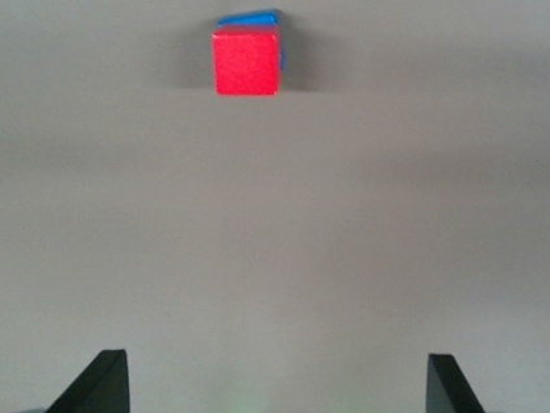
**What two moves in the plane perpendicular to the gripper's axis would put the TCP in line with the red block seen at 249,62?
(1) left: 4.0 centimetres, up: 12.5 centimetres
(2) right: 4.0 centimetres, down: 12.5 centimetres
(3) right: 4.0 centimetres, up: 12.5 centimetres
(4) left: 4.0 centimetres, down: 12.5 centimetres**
(1)

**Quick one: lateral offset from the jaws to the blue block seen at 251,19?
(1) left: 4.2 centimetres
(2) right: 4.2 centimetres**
(1)

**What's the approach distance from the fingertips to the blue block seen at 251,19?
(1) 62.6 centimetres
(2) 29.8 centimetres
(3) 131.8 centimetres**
(2)

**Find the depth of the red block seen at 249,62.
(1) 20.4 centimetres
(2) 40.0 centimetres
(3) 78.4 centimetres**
(2)

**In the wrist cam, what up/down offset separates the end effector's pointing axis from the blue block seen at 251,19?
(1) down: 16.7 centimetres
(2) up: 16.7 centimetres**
(2)

